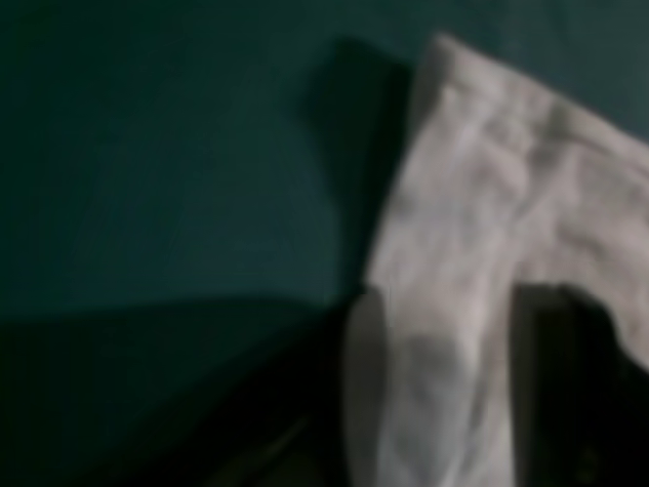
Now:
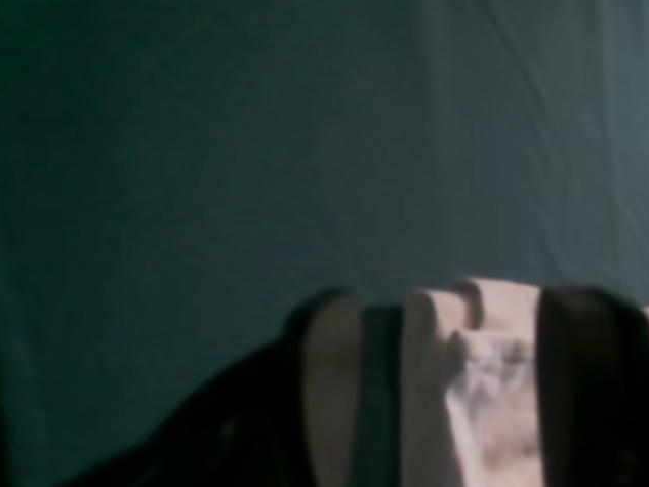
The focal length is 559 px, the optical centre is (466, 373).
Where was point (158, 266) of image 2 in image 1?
out of view
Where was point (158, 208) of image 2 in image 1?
out of view
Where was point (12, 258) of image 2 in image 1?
out of view
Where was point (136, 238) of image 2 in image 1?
out of view
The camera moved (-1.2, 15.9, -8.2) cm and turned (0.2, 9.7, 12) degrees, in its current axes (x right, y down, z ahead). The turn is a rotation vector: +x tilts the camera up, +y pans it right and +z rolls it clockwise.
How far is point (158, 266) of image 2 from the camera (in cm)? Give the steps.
Same point in image 1: out of view, so can't triangulate
Depth ≈ 15.8 cm
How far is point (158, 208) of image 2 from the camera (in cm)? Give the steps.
Same point in image 1: out of view, so can't triangulate
Depth ≈ 15.9 cm
